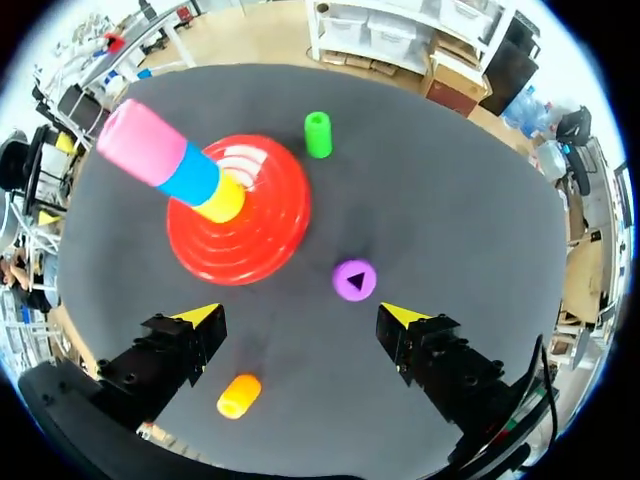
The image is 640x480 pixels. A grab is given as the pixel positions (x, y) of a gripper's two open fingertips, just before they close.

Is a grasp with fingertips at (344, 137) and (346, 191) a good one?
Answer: No

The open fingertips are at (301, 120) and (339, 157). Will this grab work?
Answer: Yes

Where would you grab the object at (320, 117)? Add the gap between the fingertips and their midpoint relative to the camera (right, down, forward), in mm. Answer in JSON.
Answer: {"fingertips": [[296, 141], [340, 137]], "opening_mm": 47, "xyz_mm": [10, -101, 210]}

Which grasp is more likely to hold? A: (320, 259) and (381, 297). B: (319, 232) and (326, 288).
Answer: A

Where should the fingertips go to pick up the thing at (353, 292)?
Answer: [[339, 305], [362, 250]]

